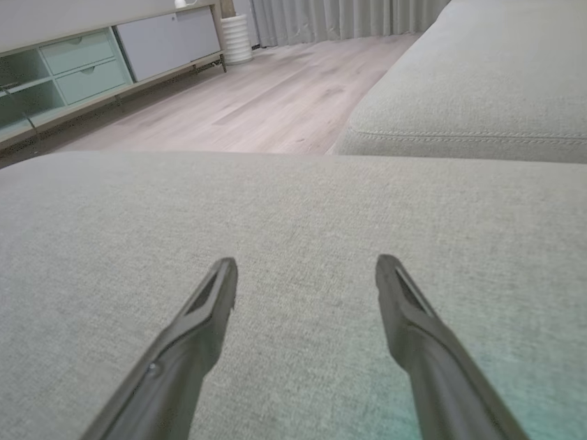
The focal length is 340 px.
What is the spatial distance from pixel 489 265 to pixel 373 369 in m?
0.073

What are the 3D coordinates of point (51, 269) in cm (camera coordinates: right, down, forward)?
(-14.0, 2.9, 19.9)

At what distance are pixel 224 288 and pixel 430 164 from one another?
20.0 cm

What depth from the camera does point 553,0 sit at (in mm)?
919

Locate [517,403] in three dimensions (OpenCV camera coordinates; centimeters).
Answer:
(6.6, 5.4, 9.4)

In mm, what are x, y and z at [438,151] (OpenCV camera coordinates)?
(172, -81, 408)

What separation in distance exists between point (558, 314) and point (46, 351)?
204 millimetres

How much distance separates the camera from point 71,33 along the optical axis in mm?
1793

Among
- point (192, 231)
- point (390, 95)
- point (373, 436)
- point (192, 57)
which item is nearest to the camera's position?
point (373, 436)

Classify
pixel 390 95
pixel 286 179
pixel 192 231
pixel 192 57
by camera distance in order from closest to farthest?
1. pixel 192 231
2. pixel 286 179
3. pixel 390 95
4. pixel 192 57

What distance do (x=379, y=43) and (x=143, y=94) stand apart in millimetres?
1901

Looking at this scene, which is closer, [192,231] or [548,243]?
[548,243]

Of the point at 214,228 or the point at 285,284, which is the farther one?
the point at 214,228

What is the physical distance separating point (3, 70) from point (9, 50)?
0.169m

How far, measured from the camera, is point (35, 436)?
0.371ft

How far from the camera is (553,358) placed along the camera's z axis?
0.340 ft

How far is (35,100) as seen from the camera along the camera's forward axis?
1.792 meters

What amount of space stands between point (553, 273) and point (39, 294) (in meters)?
0.245

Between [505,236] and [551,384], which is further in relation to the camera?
[505,236]

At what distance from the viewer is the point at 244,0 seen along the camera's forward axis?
3.462m

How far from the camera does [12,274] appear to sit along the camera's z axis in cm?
20.4

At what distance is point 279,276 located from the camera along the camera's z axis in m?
0.158

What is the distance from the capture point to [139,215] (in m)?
0.237
